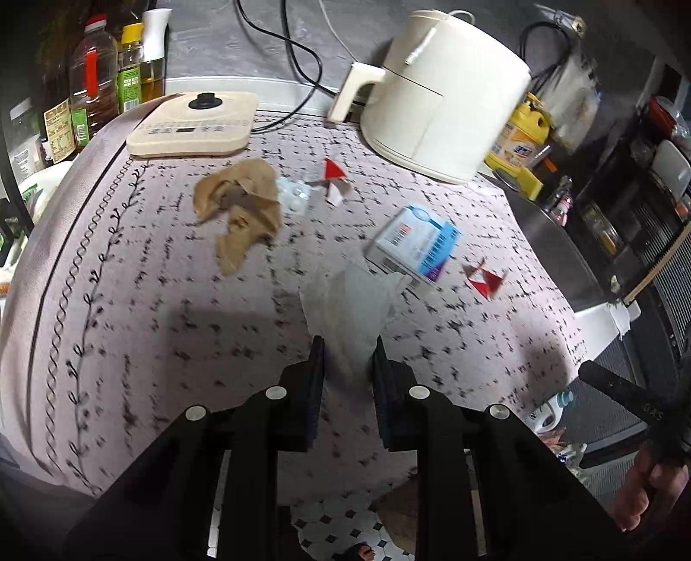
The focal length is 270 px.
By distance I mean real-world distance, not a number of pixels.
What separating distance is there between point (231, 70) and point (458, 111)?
16.15 inches

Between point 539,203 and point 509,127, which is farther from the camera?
point 539,203

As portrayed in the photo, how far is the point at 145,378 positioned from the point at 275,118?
1.385 feet

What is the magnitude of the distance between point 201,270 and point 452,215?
31.8 centimetres

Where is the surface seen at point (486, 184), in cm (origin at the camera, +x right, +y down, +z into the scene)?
(27.0, -17.7, 43.5)

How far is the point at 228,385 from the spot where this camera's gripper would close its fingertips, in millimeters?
79

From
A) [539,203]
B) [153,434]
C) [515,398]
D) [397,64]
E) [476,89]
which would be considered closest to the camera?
[153,434]

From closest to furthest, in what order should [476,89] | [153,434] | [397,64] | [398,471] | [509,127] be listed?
[153,434]
[398,471]
[476,89]
[397,64]
[509,127]

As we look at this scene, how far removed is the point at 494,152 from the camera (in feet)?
1.840

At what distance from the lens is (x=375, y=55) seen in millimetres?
385

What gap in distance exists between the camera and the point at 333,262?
226 mm

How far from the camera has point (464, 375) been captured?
19.5cm

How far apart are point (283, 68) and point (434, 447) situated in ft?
1.854

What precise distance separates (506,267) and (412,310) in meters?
0.193

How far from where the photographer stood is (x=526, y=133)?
0.487 meters

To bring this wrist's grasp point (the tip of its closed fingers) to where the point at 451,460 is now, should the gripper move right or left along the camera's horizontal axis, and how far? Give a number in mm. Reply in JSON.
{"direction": "right", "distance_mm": 25}

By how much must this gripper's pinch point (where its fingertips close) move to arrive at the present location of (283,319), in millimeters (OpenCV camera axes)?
(-43, -5, 50)

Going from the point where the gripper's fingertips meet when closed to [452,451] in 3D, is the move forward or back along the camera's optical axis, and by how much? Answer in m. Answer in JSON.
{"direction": "back", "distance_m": 0.080}

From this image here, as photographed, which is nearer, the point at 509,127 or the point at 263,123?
the point at 263,123

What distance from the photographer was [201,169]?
0.253 m

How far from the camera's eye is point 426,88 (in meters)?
0.273

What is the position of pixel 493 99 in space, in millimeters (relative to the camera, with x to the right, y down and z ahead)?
(206, -248, 265)

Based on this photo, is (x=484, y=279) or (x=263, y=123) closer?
(x=484, y=279)

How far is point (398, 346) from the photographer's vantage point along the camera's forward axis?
0.638 ft

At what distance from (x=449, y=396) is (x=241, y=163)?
0.814 feet

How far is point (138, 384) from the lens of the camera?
0.119 m

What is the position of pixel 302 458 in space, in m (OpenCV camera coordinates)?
(-0.025, 0.107, 0.128)
